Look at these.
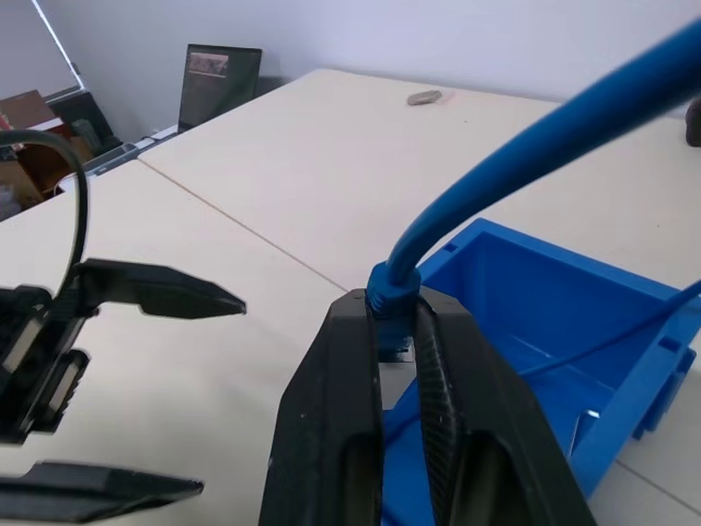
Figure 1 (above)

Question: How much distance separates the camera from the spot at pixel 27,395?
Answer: Estimated at 15.9 cm.

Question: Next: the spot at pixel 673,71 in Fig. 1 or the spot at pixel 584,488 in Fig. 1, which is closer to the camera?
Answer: The spot at pixel 673,71 in Fig. 1 is closest.

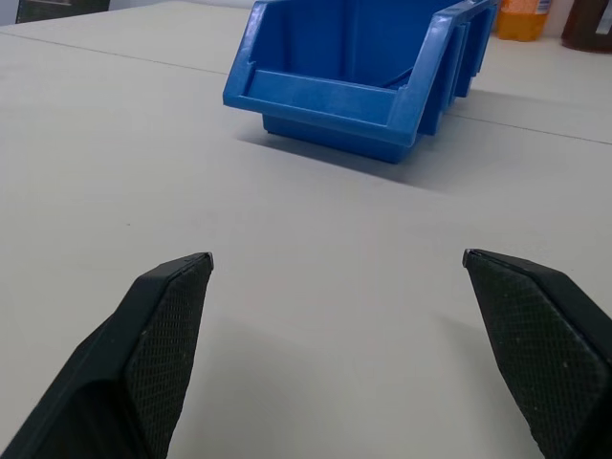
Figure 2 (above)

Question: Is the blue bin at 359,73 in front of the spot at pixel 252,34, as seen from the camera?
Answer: no

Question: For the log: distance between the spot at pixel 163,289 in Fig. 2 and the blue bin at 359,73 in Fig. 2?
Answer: Roughly 30.8 cm in a straight line.

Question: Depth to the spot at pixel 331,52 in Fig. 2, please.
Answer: 29.8 cm or so.

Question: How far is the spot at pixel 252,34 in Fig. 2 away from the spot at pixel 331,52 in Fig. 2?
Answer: 9.5 cm or so.

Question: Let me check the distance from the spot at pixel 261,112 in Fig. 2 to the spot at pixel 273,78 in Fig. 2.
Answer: I'd say 2.0 cm.

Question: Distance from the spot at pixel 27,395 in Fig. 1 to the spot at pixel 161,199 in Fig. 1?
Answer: 45.2 cm or so.

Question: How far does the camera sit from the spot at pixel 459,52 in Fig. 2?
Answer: I'd estimate 20.8 cm.

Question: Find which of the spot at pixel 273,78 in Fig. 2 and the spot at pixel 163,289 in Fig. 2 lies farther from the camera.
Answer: the spot at pixel 273,78 in Fig. 2

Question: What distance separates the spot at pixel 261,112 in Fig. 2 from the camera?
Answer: About 22.6 cm.

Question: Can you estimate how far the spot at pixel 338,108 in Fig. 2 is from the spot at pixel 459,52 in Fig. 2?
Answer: That's roughly 7.7 cm.

